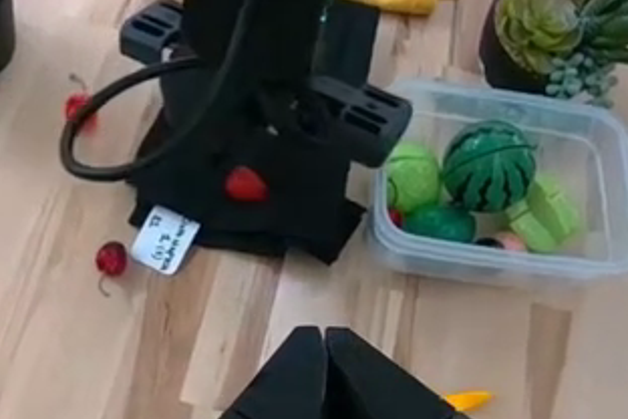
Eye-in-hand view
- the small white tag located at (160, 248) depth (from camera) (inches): 18
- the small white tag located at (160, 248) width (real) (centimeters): 3
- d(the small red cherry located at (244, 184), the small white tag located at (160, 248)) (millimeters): 75
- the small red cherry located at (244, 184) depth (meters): 0.47
